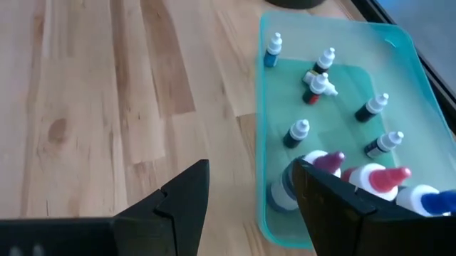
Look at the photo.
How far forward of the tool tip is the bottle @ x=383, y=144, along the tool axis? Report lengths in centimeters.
13.3 centimeters.
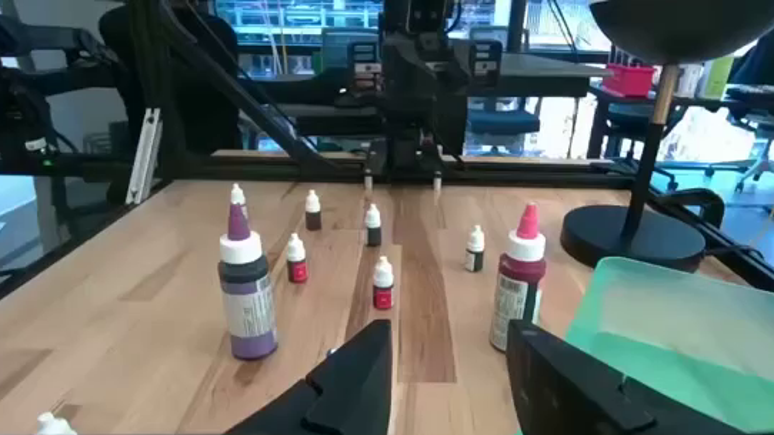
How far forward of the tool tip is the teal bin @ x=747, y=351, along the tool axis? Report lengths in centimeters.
20.6 centimeters.
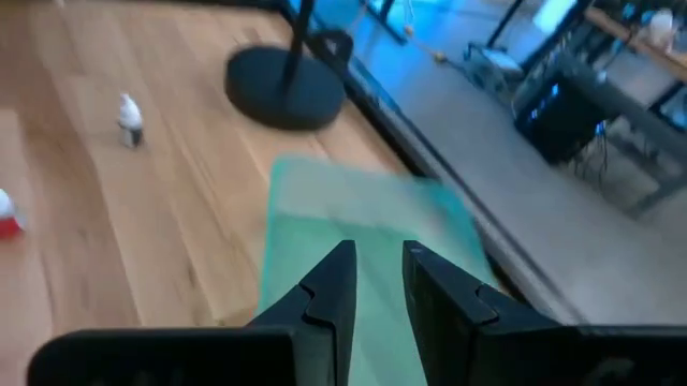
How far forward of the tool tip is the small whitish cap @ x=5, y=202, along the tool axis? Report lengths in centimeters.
11.2 centimeters.
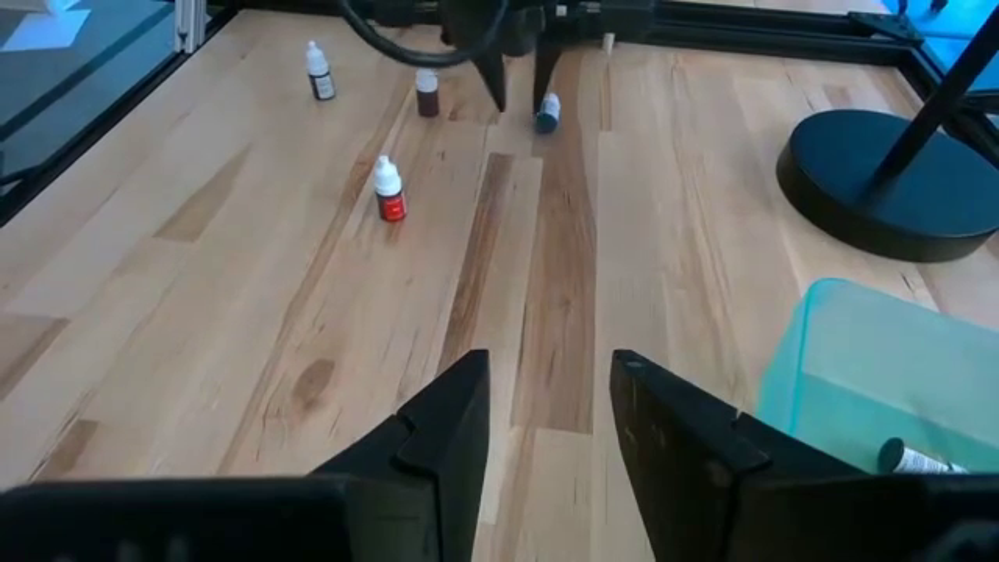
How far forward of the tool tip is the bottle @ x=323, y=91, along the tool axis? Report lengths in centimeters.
38.0 centimeters.
